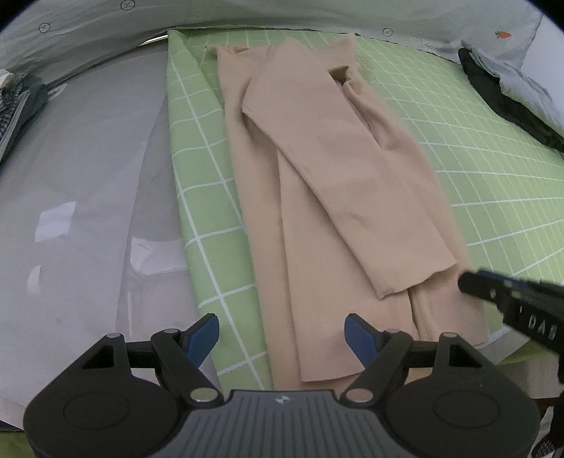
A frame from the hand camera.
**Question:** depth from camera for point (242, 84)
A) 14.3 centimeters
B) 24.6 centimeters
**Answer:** B

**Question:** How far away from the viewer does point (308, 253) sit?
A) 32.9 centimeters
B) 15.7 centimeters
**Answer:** B

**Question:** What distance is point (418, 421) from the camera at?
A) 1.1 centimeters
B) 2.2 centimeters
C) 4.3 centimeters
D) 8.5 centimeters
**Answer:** C

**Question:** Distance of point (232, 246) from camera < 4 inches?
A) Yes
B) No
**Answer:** B

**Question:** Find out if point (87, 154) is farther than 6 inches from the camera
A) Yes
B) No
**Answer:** A

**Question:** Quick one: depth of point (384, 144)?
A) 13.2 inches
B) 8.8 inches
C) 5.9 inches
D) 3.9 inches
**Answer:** B

